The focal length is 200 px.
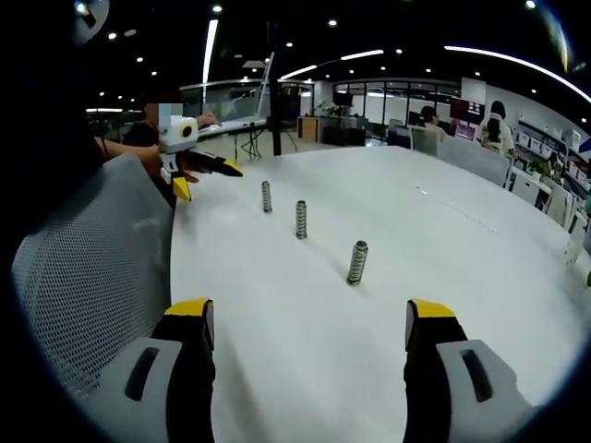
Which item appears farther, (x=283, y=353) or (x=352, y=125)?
(x=352, y=125)

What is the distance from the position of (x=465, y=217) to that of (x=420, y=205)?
0.129 meters

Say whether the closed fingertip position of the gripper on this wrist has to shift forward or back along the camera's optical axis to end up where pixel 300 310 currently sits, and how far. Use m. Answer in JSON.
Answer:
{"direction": "forward", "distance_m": 0.065}

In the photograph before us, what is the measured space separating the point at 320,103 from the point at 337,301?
6073 millimetres

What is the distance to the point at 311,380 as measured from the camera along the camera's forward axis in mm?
123

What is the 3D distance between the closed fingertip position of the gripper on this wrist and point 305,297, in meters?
0.083

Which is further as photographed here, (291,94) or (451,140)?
(291,94)

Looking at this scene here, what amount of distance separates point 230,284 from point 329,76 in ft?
22.674

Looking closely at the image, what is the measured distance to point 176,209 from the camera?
0.396 metres

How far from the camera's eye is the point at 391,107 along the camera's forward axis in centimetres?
460.0

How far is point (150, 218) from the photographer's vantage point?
1.004 ft

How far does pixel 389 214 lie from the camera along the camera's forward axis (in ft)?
1.187

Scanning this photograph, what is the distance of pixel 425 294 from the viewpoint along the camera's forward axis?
191 mm

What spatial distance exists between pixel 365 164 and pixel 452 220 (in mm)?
413

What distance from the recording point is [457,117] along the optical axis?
2.132 metres

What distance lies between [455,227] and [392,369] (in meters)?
0.326

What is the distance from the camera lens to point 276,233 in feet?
1.026

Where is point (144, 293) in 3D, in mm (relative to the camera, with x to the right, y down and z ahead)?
(-220, 104, 190)

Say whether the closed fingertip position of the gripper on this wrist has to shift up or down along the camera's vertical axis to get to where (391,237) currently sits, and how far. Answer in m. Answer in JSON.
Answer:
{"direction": "up", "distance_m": 0.031}

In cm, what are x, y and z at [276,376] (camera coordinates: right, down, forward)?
(-2.3, 13.5, 12.7)

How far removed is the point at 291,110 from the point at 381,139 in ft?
8.926

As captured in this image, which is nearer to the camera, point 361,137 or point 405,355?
point 405,355

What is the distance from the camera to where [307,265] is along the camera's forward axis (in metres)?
0.250

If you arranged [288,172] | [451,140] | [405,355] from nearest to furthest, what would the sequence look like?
1. [405,355]
2. [288,172]
3. [451,140]

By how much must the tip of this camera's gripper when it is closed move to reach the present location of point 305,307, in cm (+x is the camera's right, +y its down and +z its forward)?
(-0.2, 3.3, 6.7)

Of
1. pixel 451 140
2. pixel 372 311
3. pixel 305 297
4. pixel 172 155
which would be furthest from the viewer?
pixel 451 140

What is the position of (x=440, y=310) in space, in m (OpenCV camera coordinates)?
(0.075, 0.050, 0.079)
